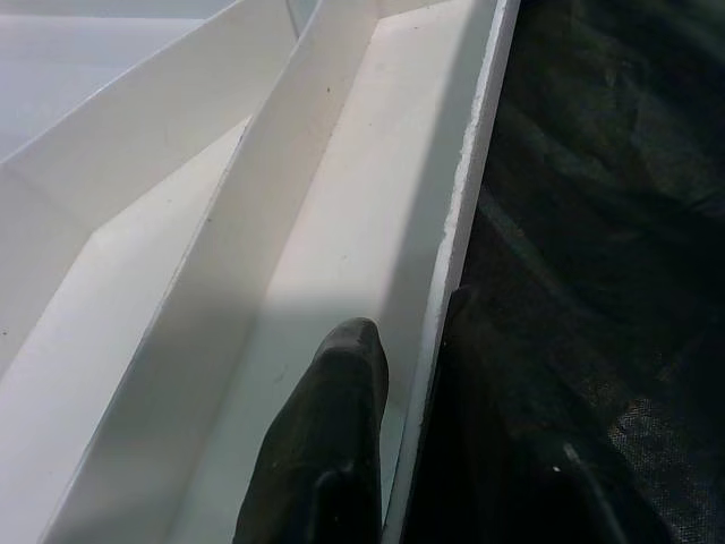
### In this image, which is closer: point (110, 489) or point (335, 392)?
point (335, 392)

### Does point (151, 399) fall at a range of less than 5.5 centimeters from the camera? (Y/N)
N

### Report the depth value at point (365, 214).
approx. 16.7 centimeters

